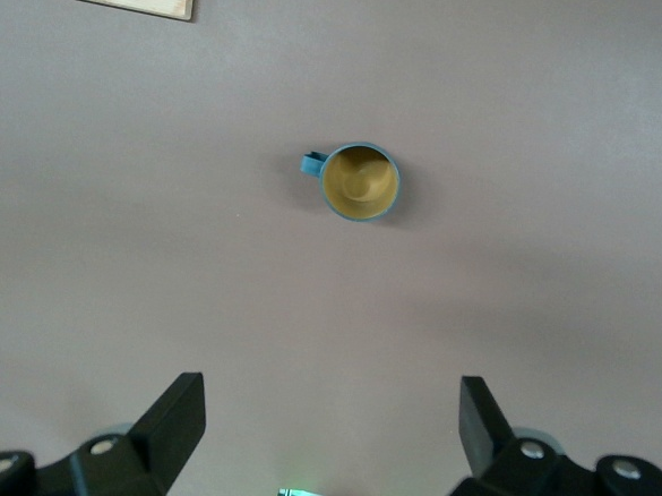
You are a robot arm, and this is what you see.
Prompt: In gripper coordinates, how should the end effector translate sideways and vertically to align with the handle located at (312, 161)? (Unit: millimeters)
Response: 41 mm to the left and 92 mm up

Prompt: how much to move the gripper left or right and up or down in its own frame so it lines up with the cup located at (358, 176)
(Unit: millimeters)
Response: 6 mm to the right and 77 mm up

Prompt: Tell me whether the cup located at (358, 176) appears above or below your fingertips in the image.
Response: Above

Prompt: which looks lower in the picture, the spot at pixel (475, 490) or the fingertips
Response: The spot at pixel (475, 490)

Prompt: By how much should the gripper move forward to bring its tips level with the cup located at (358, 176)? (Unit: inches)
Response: About 15.6 in

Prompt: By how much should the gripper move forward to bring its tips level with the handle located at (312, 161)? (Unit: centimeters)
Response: About 31.1 cm

